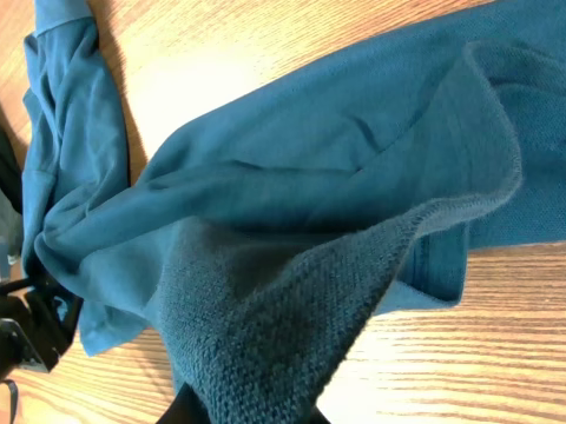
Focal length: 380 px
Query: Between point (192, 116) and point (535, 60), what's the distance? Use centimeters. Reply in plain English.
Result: Close to 22.3 cm.
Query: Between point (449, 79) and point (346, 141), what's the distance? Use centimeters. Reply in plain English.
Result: Close to 6.3 cm.
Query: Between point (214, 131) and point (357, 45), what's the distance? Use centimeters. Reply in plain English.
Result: Close to 11.7 cm.
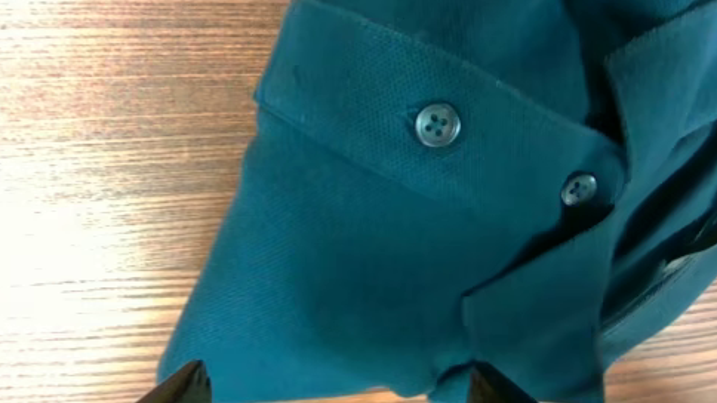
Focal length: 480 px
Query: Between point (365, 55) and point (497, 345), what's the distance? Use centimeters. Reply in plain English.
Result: Close to 11.3 cm.
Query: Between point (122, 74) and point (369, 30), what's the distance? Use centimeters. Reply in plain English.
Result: Close to 10.2 cm.
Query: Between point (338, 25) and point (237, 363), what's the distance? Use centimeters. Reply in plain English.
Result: Close to 11.3 cm.
